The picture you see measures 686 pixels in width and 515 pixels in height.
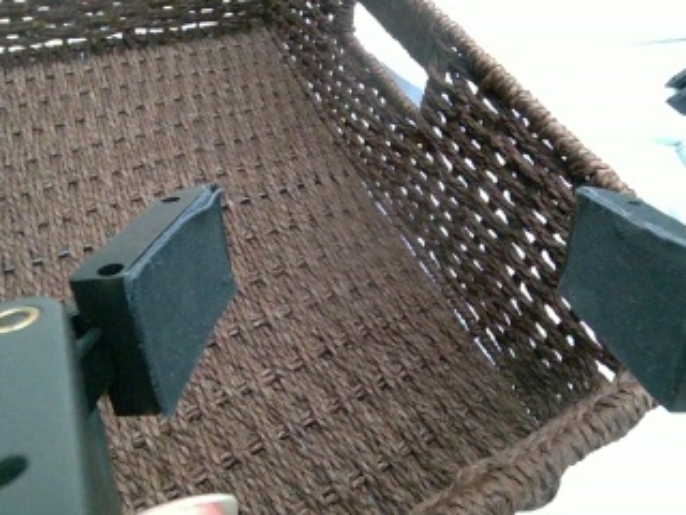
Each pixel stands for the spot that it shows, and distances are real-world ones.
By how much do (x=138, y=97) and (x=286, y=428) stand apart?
9.53 inches

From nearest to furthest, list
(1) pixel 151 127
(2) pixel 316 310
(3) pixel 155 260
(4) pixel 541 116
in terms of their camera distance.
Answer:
(3) pixel 155 260, (4) pixel 541 116, (2) pixel 316 310, (1) pixel 151 127

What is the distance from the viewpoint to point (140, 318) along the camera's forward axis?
0.241 feet

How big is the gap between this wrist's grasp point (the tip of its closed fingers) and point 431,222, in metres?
0.140

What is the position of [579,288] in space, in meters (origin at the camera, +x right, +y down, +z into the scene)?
(0.053, 0.007, 0.101)

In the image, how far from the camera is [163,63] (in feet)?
1.129

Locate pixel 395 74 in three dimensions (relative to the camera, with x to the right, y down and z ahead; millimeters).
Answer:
(42, -146, 368)

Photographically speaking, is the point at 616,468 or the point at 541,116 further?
the point at 616,468

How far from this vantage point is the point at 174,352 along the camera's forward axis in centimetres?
8.5

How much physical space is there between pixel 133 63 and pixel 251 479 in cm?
29.6

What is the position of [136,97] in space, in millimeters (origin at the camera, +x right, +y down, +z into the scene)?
(-138, -107, 318)

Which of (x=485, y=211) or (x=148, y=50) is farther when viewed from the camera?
(x=148, y=50)

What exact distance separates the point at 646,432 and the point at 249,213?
0.236 metres

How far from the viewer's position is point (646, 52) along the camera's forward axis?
440 mm

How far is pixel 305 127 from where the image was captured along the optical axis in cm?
31.6

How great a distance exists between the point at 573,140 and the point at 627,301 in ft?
0.268

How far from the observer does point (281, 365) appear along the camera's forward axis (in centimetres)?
21.9

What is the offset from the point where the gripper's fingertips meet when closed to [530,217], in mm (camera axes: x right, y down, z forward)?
(61, -11, 67)

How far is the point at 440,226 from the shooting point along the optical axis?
237mm

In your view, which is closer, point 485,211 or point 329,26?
point 485,211

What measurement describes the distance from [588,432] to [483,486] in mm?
27

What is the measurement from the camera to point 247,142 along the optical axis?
303 millimetres

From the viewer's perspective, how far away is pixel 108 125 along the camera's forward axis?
0.986ft

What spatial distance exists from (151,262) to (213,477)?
14.4cm

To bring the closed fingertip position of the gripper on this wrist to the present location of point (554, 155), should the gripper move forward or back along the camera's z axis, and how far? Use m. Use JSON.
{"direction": "forward", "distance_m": 0.049}

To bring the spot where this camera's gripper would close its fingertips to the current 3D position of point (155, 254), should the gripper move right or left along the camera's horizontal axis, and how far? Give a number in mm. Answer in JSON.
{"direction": "left", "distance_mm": 42}

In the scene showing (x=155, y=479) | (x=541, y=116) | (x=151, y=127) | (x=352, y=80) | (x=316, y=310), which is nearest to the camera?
(x=541, y=116)
